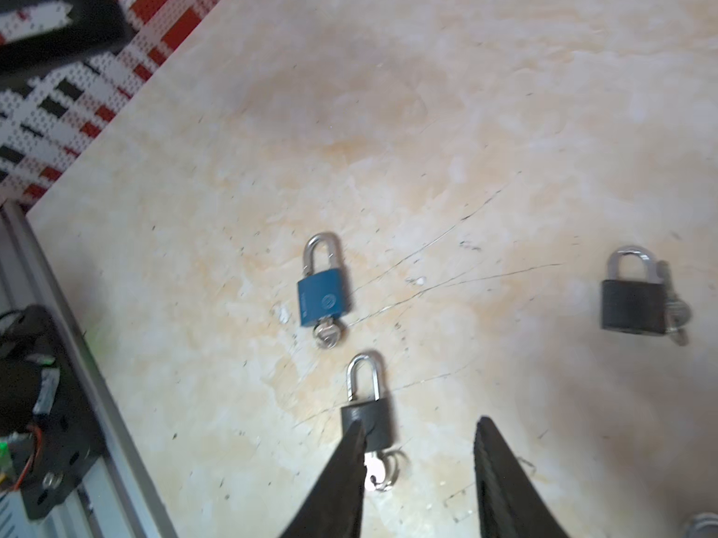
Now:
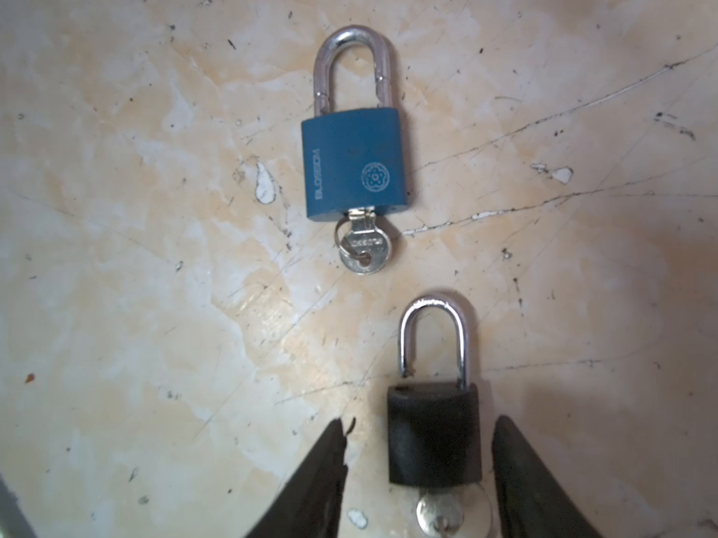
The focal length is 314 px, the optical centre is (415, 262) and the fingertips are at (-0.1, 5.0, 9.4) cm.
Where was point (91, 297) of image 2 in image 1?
[204, 387]
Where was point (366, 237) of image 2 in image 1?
[328, 330]
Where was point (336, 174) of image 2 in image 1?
[312, 303]
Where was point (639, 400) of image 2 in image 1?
[471, 392]
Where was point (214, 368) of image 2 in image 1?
[261, 414]
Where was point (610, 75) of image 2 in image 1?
[437, 229]
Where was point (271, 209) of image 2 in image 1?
[287, 325]
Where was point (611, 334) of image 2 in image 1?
[452, 358]
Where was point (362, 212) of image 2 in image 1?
[325, 318]
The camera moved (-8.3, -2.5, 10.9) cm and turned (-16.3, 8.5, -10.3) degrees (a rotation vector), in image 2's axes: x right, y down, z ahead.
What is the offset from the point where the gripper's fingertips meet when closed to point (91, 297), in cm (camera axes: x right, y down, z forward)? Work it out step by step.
In image 1: (204, 387)
Lens distortion: small, but non-square pixels can throw off triangulation
Estimated depth ~ 13.1 cm
Right of the camera = (x - centre x) * depth / focal length = (91 - 415) * 13.1 / 314 = -13.5 cm
Down from the camera = (y - centre y) * depth / focal length = (297 - 262) * 13.1 / 314 = 1.5 cm
Offset = (right, down, depth) - fingertips = (-13.5, 1.5, 13.1) - (-0.1, 5.0, 9.4) = (-13.4, -3.5, 3.7) cm
Between the fingers? no
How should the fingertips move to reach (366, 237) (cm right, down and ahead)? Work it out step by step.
In image 1: (328, 330)
Lens distortion: small
With the camera's turn undone = (328, 330) rotated by (16.3, -8.5, 10.3) degrees = (274, 220)
Disparity in x = 274 - 366 = -92 px
Pixels from centre = 274 - 415 = -141 px
Depth = (focal length * move right - pixels from centre * move ahead) / disparity = (314 * (-8.3) - (-141) * 10.9) / (-92) = (-2606.2 - (-1536.9)) / (-92) = -1069.3 / (-92) = 11.6 cm
Right of the camera = (x - centre x) * depth / focal length = (366 - 415) * 11.6 / 314 = -1.8 cm
Down from the camera = (y - centre y) * depth / focal length = (237 - 262) * 11.6 / 314 = -0.9 cm
Offset = (right, down, depth) - fingertips = (-1.8, -0.9, 11.6) - (-0.1, 5.0, 9.4) = (-1.7, -5.9, 2.2) cm
Between the fingers? no
